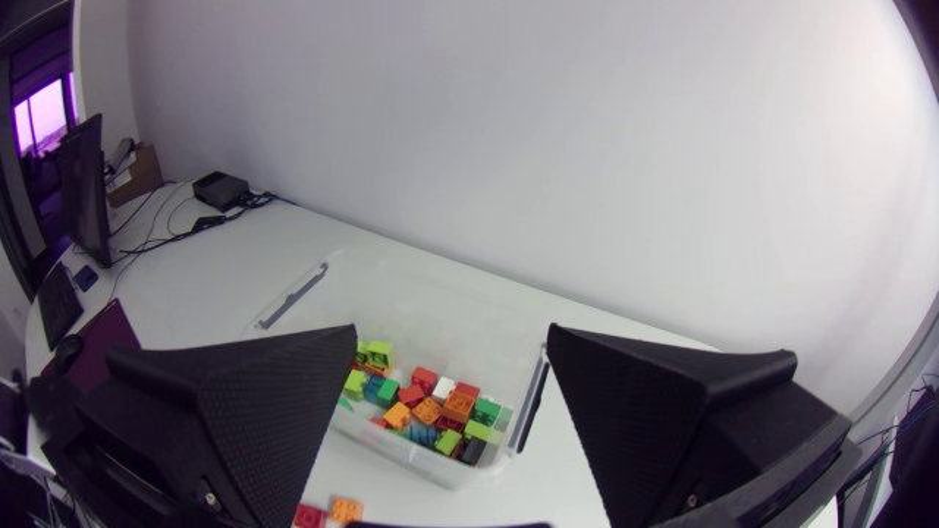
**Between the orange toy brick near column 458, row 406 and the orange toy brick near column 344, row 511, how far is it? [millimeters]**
about 194mm

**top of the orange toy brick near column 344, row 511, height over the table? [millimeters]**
about 23mm

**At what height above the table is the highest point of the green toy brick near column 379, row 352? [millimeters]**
about 59mm

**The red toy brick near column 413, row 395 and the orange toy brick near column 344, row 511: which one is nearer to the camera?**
the orange toy brick

